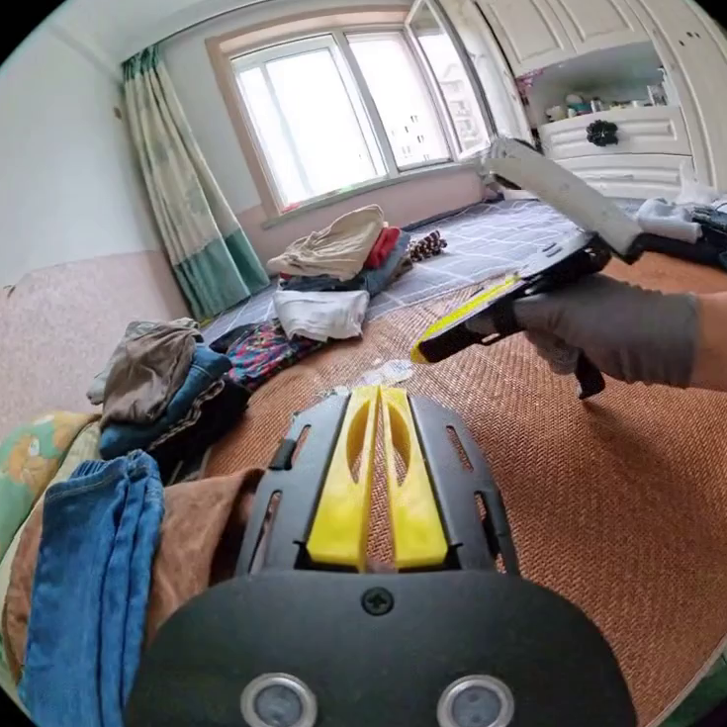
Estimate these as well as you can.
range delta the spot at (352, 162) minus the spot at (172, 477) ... 2.37 m
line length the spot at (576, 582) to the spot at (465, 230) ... 2.41 m
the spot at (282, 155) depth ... 2.66 m
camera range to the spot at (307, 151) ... 2.73 m
